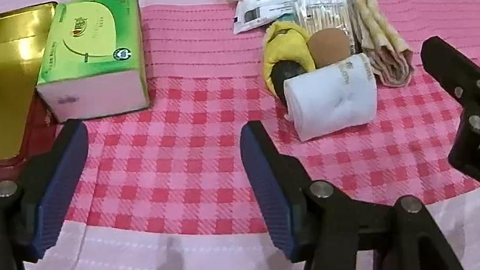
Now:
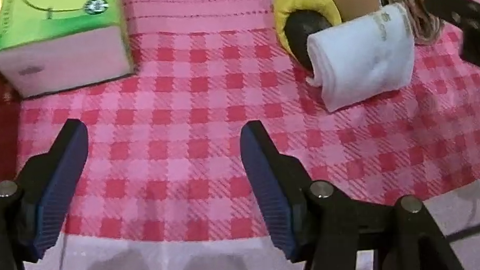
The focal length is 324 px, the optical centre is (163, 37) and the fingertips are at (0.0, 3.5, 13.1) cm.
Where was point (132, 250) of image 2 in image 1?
[138, 240]
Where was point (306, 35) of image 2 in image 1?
[284, 80]
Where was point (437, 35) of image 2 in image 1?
[408, 78]
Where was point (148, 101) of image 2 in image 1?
[159, 129]
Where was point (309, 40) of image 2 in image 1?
[284, 84]
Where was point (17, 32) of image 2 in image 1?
[59, 70]
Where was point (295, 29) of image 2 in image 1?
[278, 76]
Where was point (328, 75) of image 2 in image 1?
[297, 112]
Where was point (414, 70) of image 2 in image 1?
[379, 109]
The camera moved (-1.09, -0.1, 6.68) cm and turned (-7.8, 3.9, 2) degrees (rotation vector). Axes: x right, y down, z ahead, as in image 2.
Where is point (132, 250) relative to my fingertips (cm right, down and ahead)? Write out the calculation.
Match in image 1: (138, 240)
Lens distortion: large, but it has little effect on this depth
With the camera's turn undone = (138, 240) rotated by (7.8, -3.9, -2) degrees = (124, 185)
Disparity in y = 185 - 250 = -65 px
Pixels from centre = 185 - 37 = 148 px
Depth = (focal length × move down - pixels from centre × move ahead) / disparity = (324 × (-0.1) - 148 × 6.68) / (-65) = (-32.4 - 988.64) / (-65) = -1021.04 / (-65) = 15.7 cm
Right of the camera ≈ -1.8 cm
Down from the camera ≈ 12.3 cm
From the fingertips = (right, down, depth) - fingertips = (-1.8, 12.3, 15.7) - (0.0, 3.5, 13.1) = (-1.8, 8.8, 2.6) cm
Between the fingers? no
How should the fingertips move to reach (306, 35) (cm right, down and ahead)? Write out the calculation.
Match in image 1: (284, 80)
Lens distortion: large, but it has little effect on this depth
With the camera's turn undone = (284, 80) rotated by (7.8, -3.9, -2) degrees = (259, 31)
Disparity in x = 259 - 306 = -47 px
Pixels from centre = 259 - 163 = 96 px
Depth = (focal length × move right - pixels from centre × move ahead) / disparity = (324 × (-1.09) - 96 × 6.68) / (-47) = (-353.16 - 641.28) / (-47) = -994.44 / (-47) = 21.2 cm
Right of the camera ≈ 10.0 cm
Down from the camera ≈ -0.2 cm
From the fingertips = (right, down, depth) - fingertips = (10.0, -0.2, 21.2) - (0.0, 3.5, 13.1) = (10.0, -3.7, 8.1) cm
Between the fingers? no
